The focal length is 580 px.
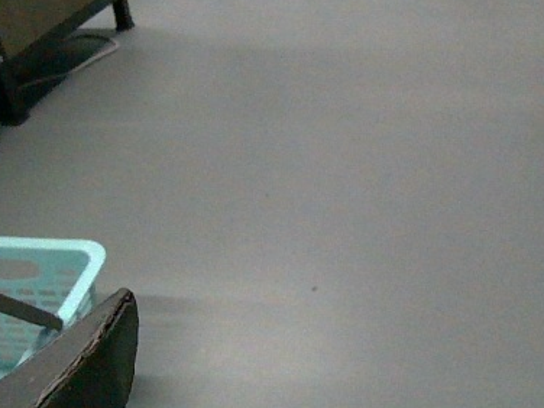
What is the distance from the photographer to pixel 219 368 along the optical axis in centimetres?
75.6

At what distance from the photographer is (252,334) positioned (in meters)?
0.793

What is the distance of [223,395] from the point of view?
0.723 meters

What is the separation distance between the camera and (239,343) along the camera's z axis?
782 mm

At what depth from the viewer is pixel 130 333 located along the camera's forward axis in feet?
0.324
